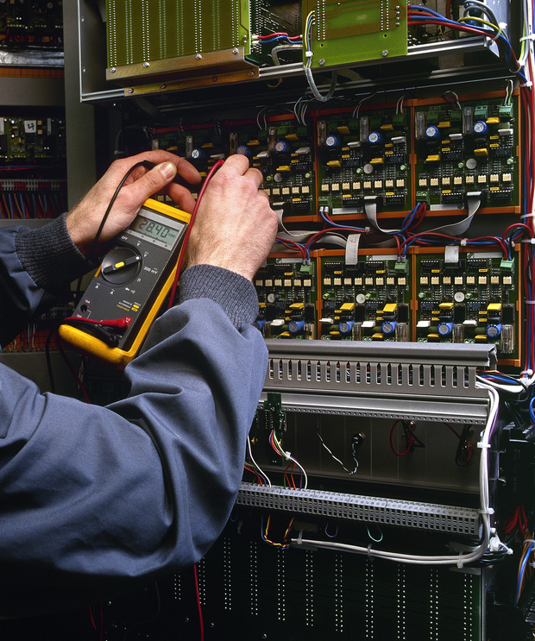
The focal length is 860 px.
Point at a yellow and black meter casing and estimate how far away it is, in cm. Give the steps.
Pixel: (129, 286)
Endpoints: (91, 355), (172, 207)
Span in pixels = √((172 − 91)² + (355 − 207)²) = 169 px
Physical span ≈ 18.5 cm
Depth = focal length × physical span / span in pixels = 860 × 18.5 / 169 = 94.1 cm
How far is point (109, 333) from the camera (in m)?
0.914
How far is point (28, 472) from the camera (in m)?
0.568
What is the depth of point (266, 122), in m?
1.138
